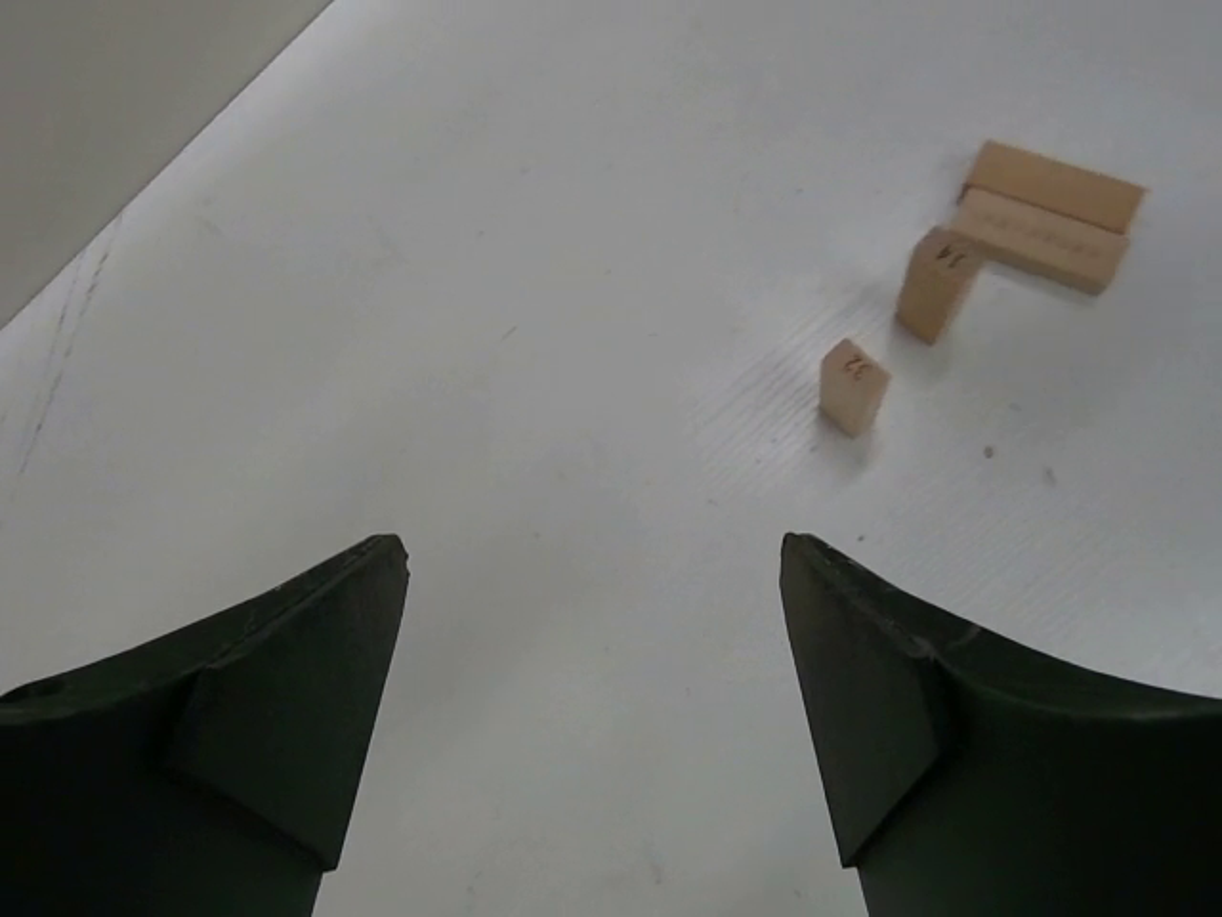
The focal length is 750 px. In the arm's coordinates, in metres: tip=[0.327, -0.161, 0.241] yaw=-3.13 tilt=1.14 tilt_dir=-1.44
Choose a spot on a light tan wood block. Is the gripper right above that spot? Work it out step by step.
Light tan wood block: at (1024, 237)
Going straight down, the gripper lands at: (726, 605)
Error right in the picture ≈ 0.149 m
Error up in the picture ≈ 0.164 m
Picture right, in the arm's axes = (cos(yaw), sin(yaw)) = (cos(-3.13), sin(-3.13)) = (-1.000, -0.012)
Picture up, in the arm's axes = (-sin(yaw), cos(yaw)) = (0.012, -1.000)
Move = error right * picture right + error up * picture up = 0.149 * (-1.000, -0.012) + 0.164 * (0.012, -1.000) = (-0.147, -0.166) m
Goal = tip + move = (0.327, -0.161) + (-0.147, -0.166) = (0.180, -0.327) m
Distance to move = sqrt((-0.147)^2 + (-0.166)^2) = 0.222 m
Lined up (within 0.02 m)? 0.222 >= 0.02, so no
